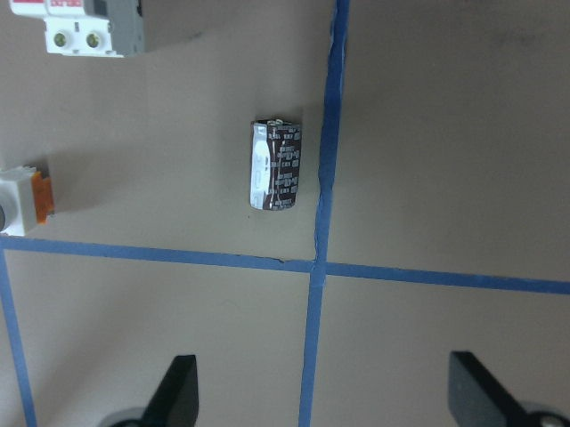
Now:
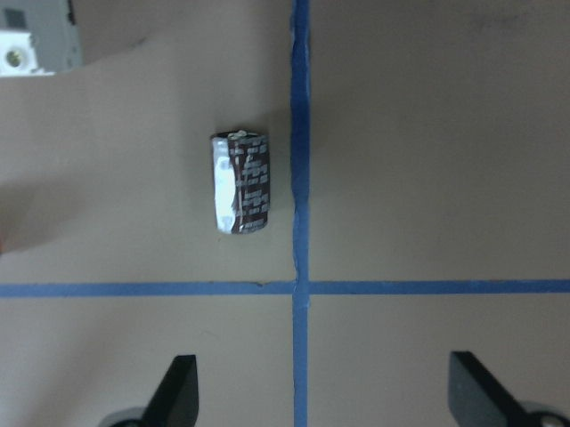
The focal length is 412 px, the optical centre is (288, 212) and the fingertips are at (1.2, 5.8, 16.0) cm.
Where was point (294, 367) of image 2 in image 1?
[305, 343]
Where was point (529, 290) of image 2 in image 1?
[530, 289]
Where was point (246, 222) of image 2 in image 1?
[276, 200]
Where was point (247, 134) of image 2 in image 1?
[283, 123]
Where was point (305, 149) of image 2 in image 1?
[334, 141]
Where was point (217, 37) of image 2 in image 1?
[264, 36]
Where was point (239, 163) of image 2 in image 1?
[275, 147]
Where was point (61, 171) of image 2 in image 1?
[114, 143]
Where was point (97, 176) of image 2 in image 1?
[146, 150]
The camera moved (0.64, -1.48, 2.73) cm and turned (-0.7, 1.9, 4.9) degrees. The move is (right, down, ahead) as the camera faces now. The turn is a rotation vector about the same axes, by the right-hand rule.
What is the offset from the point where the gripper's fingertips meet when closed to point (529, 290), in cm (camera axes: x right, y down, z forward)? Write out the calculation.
In image 1: (530, 289)
Lens distortion: small
With the camera's turn undone = (530, 289) rotated by (0.7, -1.9, -4.9) degrees = (517, 262)
Shift in y = 262 − 290 = -28 px
Pixels from centre = 262 − 212 = 50 px
Depth = (focal length × move down − pixels from centre × move ahead) / shift = (412 × (-1.48) − 50 × 2.73) / (-28) = (-609.76 − 136.5) / (-28) = -746.26 / (-28) = 26.7 cm
Right of the camera = (x − centre x) × depth / focal length = (529 − 288) × 26.7 / 412 = 15.6 cm
Down from the camera = (y − centre y) × depth / focal length = (290 − 212) × 26.7 / 412 = 5.1 cm
Offset = (right, down, depth) − fingertips = (15.6, 5.1, 26.7) − (1.2, 5.8, 16.0) = (14.4, -0.7, 10.7) cm
If I closed now, would that point be between the fingertips? no
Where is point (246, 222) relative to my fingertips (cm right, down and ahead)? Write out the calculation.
In image 1: (276, 200)
Lens distortion: small
With the camera's turn undone = (276, 200) rotated by (0.7, -1.9, -4.9) degrees = (261, 197)
Shift in y = 197 − 222 = -25 px
Pixels from centre = 197 − 212 = -15 px
Depth = (focal length × move down − pixels from centre × move ahead) / shift = (412 × (-1.48) − (-15) × 2.73) / (-25) = (-609.76 − (-40.95)) / (-25) = -568.81 / (-25) = 22.8 cm
Right of the camera = (x − centre x) × depth / focal length = (246 − 288) × 22.8 / 412 = -2.3 cm
Down from the camera = (y − centre y) × depth / focal length = (222 − 212) × 22.8 / 412 = 0.6 cm
Offset = (right, down, depth) − fingertips = (-2.3, 0.6, 22.8) − (1.2, 5.8, 16.0) = (-3.5, -5.2, 6.8) cm
If I closed now, would that point be between the fingertips? no
